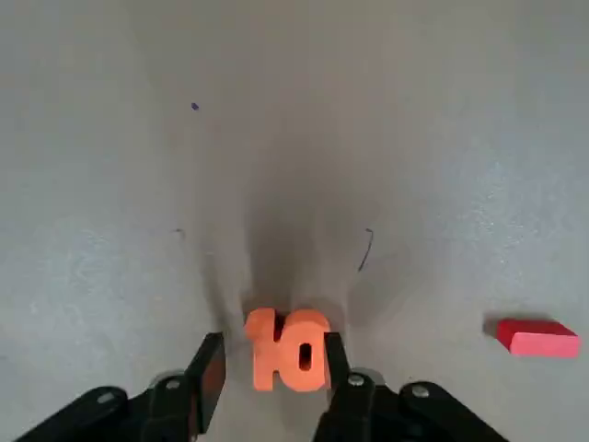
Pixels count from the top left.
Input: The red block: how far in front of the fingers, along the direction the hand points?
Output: 8 mm
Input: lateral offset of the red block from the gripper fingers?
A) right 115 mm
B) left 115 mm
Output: A
